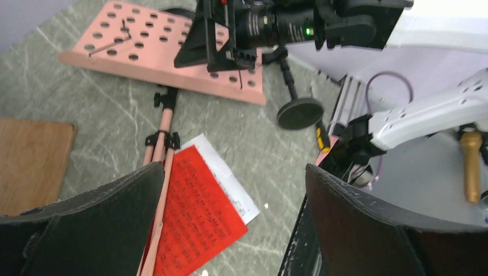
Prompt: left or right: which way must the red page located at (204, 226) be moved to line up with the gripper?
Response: right

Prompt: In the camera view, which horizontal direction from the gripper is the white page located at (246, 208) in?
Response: right

